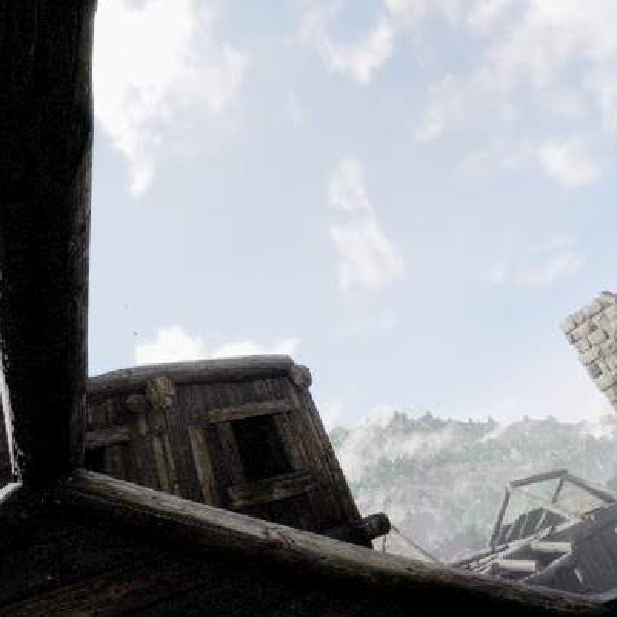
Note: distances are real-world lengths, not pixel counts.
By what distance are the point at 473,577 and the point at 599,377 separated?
12.5 meters

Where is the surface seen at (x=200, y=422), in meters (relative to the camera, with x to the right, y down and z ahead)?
(-1.45, 1.57, 7.32)

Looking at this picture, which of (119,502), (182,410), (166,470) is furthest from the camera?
(182,410)

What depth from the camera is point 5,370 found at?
9.42ft

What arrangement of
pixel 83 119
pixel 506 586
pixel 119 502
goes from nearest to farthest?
pixel 83 119 → pixel 119 502 → pixel 506 586

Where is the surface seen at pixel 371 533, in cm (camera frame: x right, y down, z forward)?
(93, 308, 695)

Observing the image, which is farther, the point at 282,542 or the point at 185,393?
the point at 185,393

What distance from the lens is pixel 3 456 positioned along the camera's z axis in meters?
6.09

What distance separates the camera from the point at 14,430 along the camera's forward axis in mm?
3322

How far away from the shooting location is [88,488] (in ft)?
12.4

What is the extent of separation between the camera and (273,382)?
325 inches

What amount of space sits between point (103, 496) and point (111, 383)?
349 cm

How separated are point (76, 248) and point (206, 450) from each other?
5254 mm

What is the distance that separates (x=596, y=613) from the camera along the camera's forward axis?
4408 millimetres

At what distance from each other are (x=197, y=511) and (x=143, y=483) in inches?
117

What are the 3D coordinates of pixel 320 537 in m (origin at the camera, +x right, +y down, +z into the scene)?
(0.14, 1.85, 4.14)

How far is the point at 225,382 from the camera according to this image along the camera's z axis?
7.88 meters

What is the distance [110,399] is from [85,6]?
6041mm

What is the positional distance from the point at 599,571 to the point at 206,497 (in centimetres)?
2557

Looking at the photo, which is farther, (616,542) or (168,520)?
(616,542)

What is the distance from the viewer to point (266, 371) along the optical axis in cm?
823

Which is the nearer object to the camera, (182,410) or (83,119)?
(83,119)

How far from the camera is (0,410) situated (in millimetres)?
6379
